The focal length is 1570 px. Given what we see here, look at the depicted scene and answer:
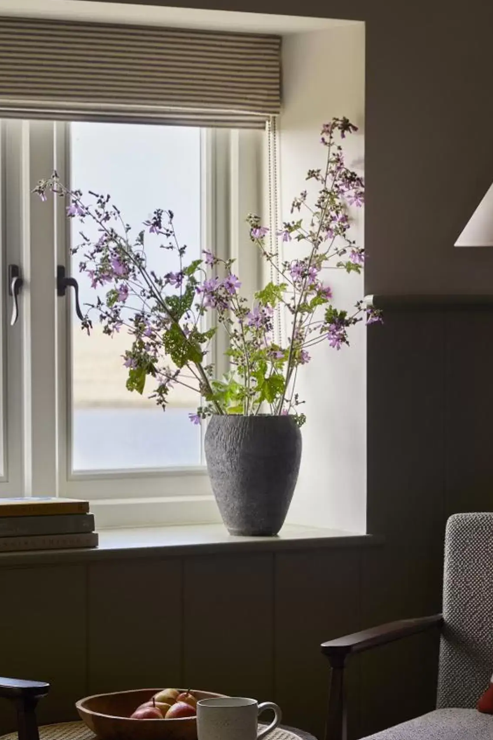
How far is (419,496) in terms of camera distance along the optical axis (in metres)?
3.47

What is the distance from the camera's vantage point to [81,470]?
11.8 ft

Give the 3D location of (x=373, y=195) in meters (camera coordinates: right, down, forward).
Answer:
(0.28, -0.38, 3.41)

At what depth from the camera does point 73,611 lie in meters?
3.17

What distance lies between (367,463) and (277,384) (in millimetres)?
263

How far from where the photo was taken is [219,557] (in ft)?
10.8

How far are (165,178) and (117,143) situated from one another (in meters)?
0.14

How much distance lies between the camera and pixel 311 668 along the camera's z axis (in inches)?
133

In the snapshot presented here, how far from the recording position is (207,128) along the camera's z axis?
12.1 ft

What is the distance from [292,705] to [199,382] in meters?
0.77

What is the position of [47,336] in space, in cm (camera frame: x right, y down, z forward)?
(-44, -7, 353)

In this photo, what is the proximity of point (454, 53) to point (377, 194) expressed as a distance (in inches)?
14.6

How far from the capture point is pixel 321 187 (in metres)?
3.53

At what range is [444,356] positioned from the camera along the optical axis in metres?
3.49

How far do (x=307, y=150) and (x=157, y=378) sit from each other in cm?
63

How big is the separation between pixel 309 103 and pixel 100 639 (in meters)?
1.30

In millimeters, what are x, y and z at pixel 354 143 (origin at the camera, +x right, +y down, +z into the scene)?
(235, -493, 3442)

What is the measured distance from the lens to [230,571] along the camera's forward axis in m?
3.30
